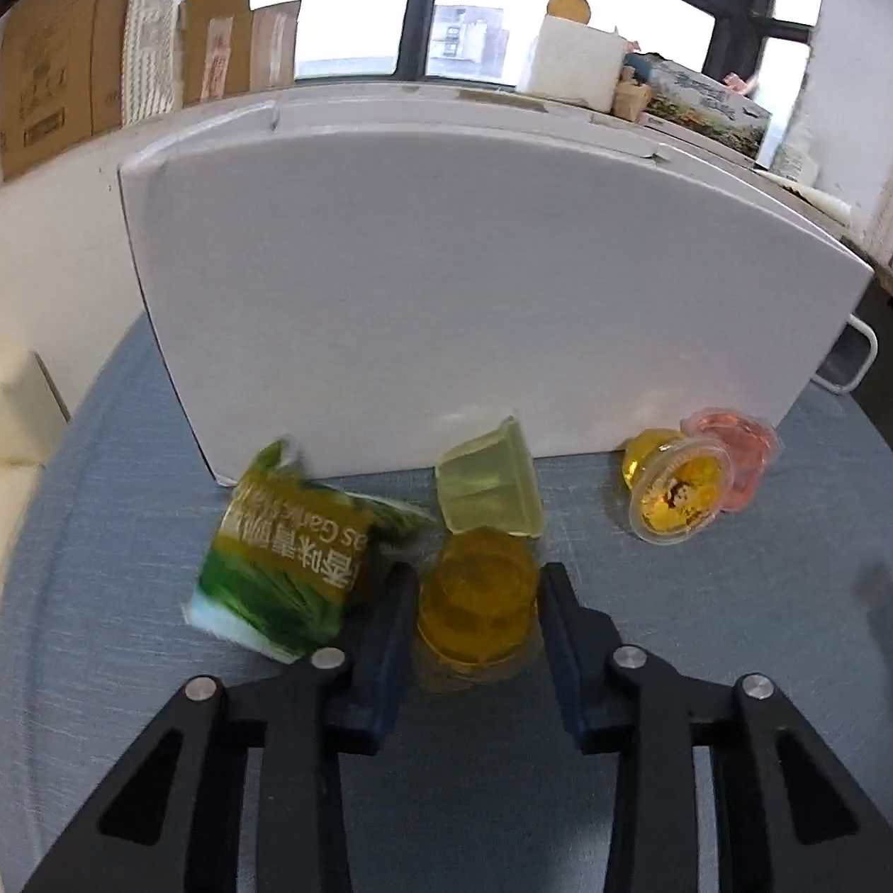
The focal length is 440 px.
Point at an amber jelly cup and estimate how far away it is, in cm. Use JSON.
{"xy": [478, 606], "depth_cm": 10.8}
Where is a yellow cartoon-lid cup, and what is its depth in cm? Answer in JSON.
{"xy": [679, 496], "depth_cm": 15.0}
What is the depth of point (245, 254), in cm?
8.5
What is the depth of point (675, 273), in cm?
11.7
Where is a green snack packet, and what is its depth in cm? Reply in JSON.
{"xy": [282, 560], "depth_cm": 10.9}
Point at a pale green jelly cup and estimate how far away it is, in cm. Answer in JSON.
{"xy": [487, 489], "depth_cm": 13.3}
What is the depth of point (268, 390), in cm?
11.8
